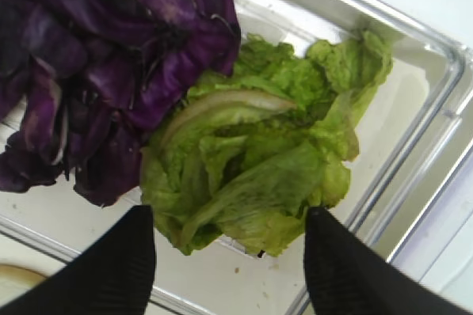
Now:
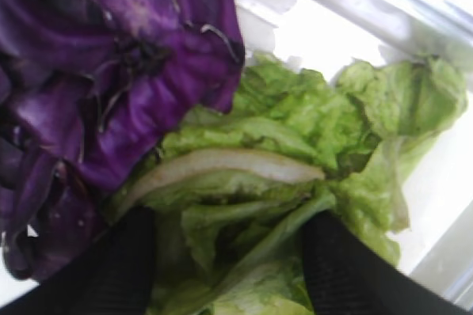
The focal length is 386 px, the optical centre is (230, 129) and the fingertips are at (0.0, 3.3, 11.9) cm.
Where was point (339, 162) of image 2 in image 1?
[308, 111]
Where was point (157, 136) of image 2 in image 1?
[181, 92]
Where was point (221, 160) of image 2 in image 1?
[227, 96]
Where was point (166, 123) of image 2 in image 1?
[188, 82]
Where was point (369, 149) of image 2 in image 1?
[328, 99]
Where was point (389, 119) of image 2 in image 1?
[342, 79]
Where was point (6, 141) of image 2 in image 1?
[77, 100]
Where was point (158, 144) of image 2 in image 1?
[183, 97]
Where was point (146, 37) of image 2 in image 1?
[174, 25]
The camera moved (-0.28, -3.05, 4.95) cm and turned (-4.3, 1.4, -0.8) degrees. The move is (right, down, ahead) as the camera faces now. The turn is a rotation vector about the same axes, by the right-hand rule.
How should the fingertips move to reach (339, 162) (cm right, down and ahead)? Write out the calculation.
In image 1: (308, 111)
Lens distortion: small
Corrected for the turn = (308, 111) rotated by (4.3, -1.4, 0.8) degrees = (299, 83)
Disparity in y = 83 − 162 = -79 px
Pixels from centre = 83 − 129 = -46 px
Depth = (focal length × move down − pixels from centre × move ahead) / disparity = (386 × (-3.05) − (-46) × 4.95) / (-79) = (-1177.3 − (-227.7)) / (-79) = -949.6 / (-79) = 12.0 cm
Right of the camera = (x − centre x) × depth / focal length = (339 − 230) × 12.0 / 386 = 3.4 cm
Down from the camera = (y − centre y) × depth / focal length = (162 − 129) × 12.0 / 386 = 1.0 cm
Offset = (right, down, depth) − fingertips = (3.4, 1.0, 12.0) − (0.0, 3.3, 11.9) = (3.4, -2.3, 0.1) cm
Would closing now pinch that exact spot? no
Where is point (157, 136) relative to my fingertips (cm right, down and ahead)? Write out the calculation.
In image 1: (181, 92)
Lens distortion: small
Corrected for the turn = (181, 92) rotated by (4.3, -1.4, 0.8) degrees = (172, 62)
Disparity in y = 62 − 136 = -74 px
Pixels from centre = 62 − 129 = -67 px
Depth = (focal length × move down − pixels from centre × move ahead) / disparity = (386 × (-3.05) − (-67) × 4.95) / (-74) = (-1177.3 − (-331.65)) / (-74) = -845.65 / (-74) = 11.4 cm
Right of the camera = (x − centre x) × depth / focal length = (157 − 230) × 11.4 / 386 = -2.2 cm
Down from the camera = (y − centre y) × depth / focal length = (136 − 129) × 11.4 / 386 = 0.2 cm
Offset = (right, down, depth) − fingertips = (-2.2, 0.2, 11.4) − (0.0, 3.3, 11.9) = (-2.2, -3.1, -0.5) cm
Would closing now pinch that exact spot? no
